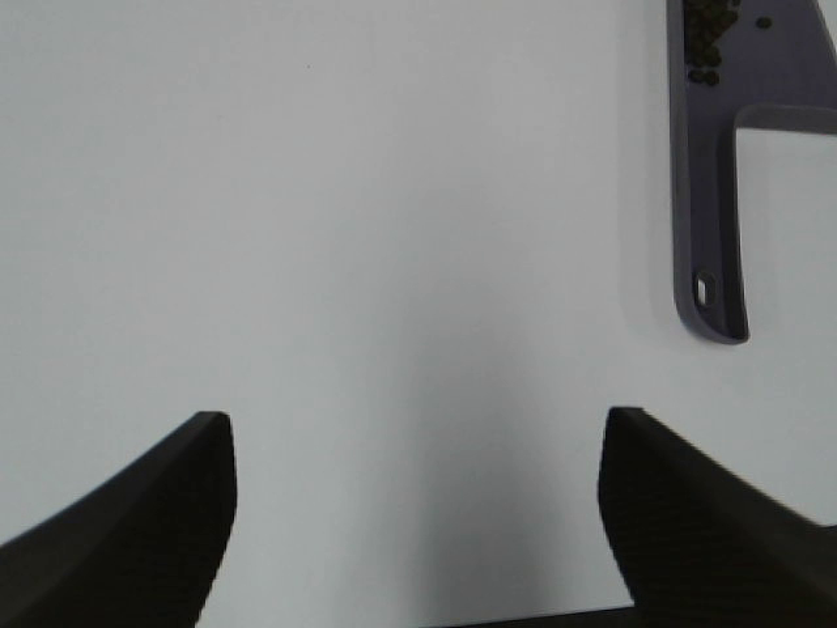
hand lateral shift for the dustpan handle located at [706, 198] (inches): 7 to the right
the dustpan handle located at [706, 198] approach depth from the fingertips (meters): 0.25
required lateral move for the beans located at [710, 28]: right
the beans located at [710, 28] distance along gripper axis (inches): 12
